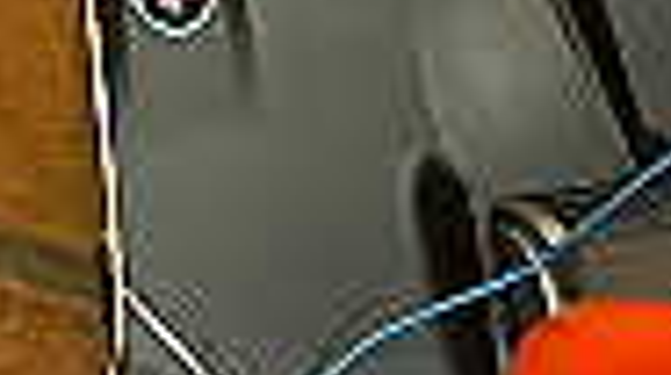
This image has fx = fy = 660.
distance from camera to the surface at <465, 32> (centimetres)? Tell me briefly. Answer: The surface at <465, 32> lies at roughly 54.3 cm from the camera.
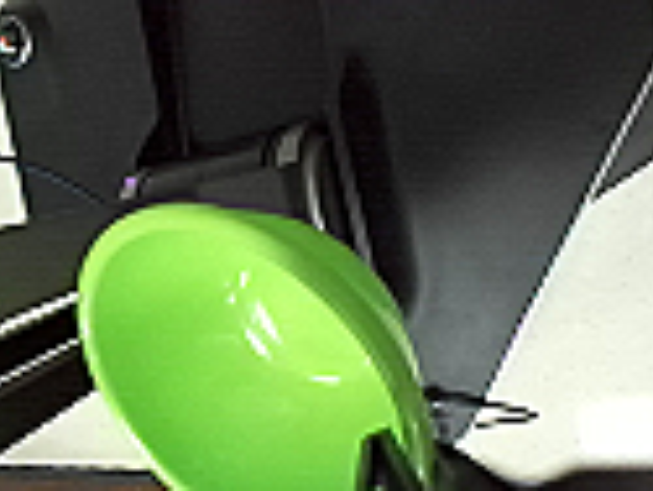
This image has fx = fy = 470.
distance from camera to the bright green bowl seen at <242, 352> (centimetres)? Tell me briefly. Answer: The bright green bowl seen at <242, 352> lies at roughly 18.8 cm from the camera.
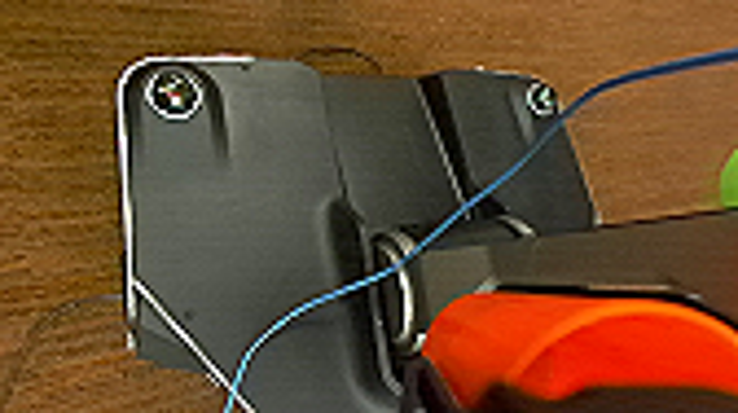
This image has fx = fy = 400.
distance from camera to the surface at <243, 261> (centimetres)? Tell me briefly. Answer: The surface at <243, 261> lies at roughly 41.3 cm from the camera.
